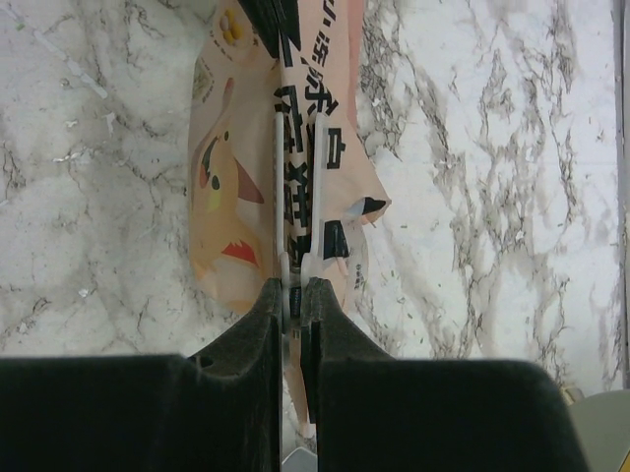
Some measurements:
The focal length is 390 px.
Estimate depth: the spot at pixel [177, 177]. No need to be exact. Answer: 31 centimeters.
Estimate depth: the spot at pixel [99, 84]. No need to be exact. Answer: 29 centimeters.
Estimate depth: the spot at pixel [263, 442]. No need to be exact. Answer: 7 centimeters.
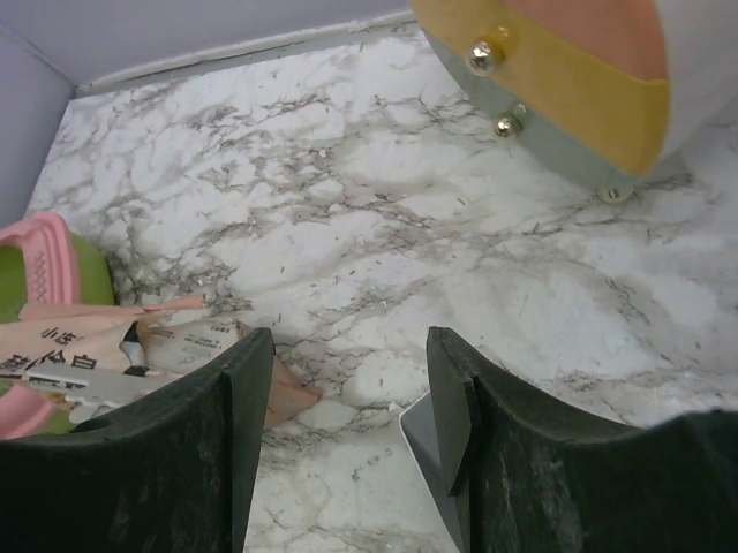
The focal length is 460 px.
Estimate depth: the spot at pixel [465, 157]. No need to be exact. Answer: 42 centimeters.
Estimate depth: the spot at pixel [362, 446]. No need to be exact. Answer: 39 centimeters.
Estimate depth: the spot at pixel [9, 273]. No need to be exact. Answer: 64 centimeters.
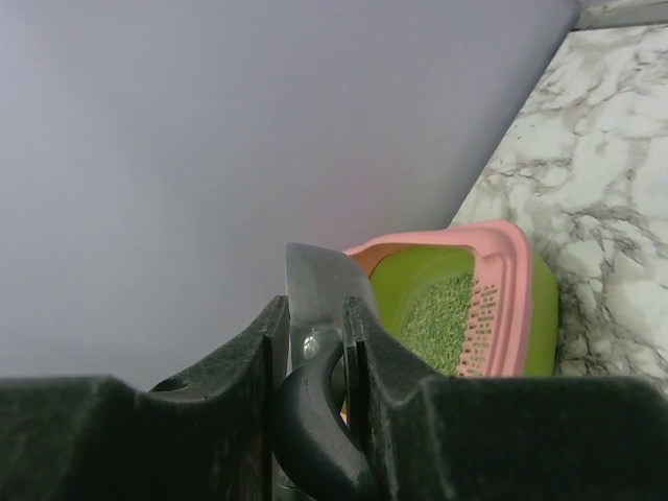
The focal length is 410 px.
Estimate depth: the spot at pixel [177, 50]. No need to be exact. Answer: 56 centimeters.
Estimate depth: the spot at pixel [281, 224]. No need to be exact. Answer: 69 centimeters.
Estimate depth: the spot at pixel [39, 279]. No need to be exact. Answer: 68 centimeters.
